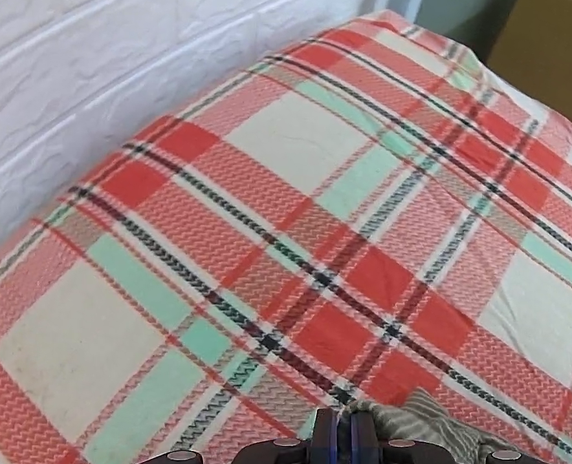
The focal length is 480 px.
[INFO] the surface at <404, 328> z-depth: 275 mm
[INFO] depth at the surface at <89, 368>: 241 mm
[INFO] depth at the surface at <403, 315>: 280 mm
[INFO] true distance the surface at <89, 368> to the surface at <33, 105>: 191 mm
[INFO] the surface at <64, 121> depth (from camera): 338 mm
[INFO] estimated depth of the surface at <259, 256>: 290 mm
[INFO] 3D dist the surface at <492, 408> to the surface at <404, 328>: 72 mm
